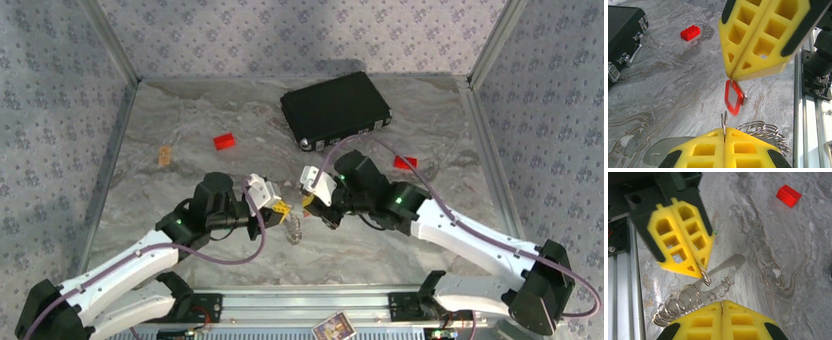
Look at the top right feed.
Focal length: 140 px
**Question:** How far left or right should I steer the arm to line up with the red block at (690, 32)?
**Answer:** Left by 106 millimeters.

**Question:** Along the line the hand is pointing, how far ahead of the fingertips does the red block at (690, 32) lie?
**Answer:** About 402 millimeters.

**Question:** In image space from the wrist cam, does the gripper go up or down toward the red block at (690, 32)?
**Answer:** Up.

